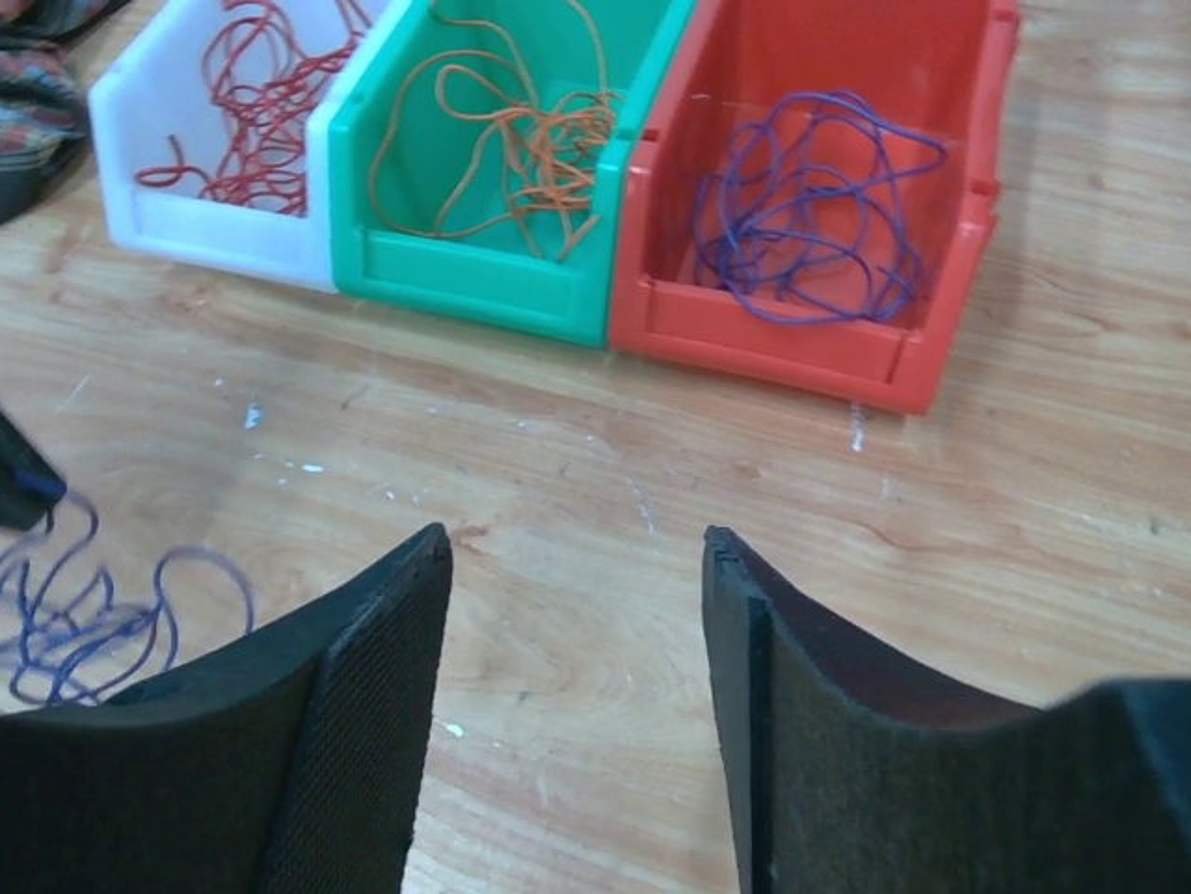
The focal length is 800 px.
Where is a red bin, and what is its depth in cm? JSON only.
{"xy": [916, 54], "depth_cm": 34.4}
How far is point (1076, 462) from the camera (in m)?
0.292
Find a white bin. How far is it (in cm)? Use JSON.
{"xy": [149, 97], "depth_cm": 35.5}
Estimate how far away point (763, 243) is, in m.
0.352
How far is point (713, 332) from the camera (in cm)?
29.2
